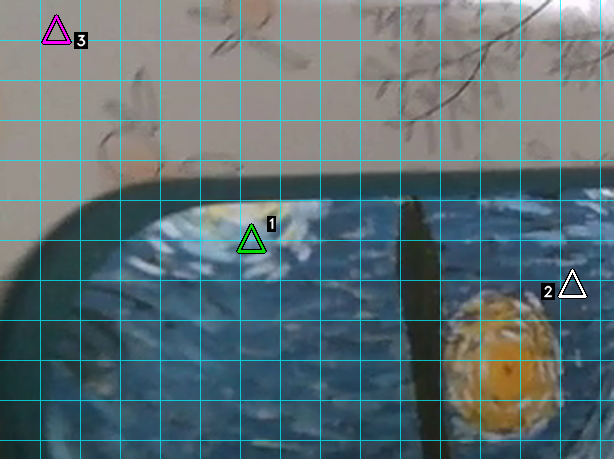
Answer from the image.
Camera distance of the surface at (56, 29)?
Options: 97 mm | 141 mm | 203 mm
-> 141 mm
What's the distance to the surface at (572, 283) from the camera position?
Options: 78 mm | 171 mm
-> 78 mm
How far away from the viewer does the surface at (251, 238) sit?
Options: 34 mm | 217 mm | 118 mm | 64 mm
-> 64 mm
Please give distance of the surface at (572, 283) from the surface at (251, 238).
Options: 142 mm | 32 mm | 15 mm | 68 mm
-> 32 mm
